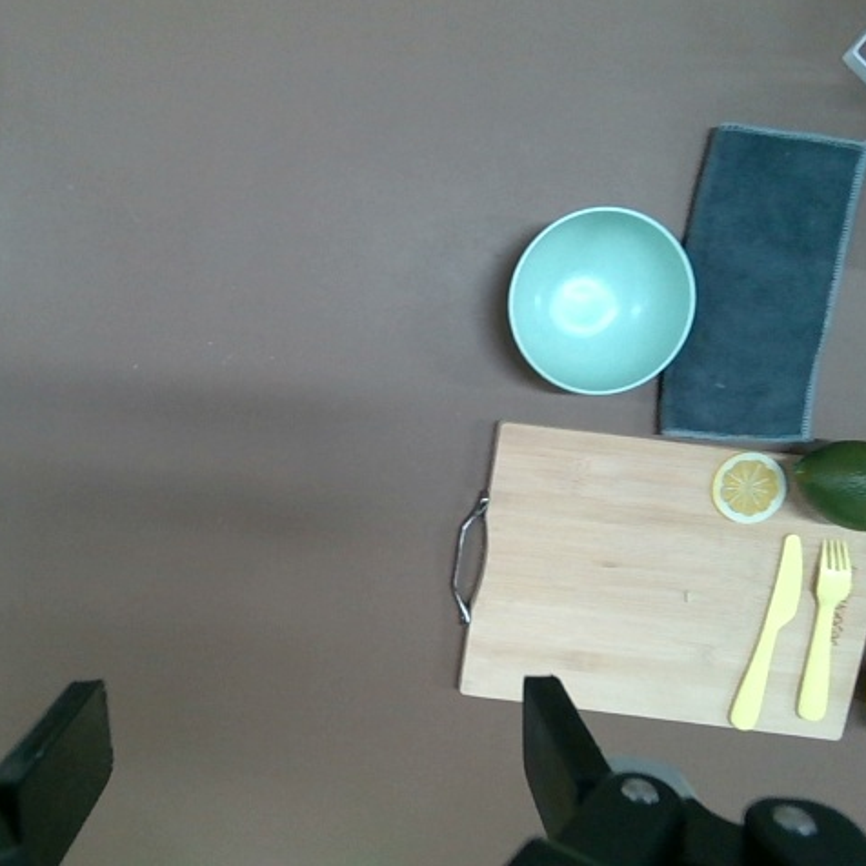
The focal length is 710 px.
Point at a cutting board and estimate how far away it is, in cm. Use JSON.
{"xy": [621, 588], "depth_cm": 57.7}
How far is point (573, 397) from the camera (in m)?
0.567
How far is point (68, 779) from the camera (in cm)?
12.7
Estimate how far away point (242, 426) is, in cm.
57.8
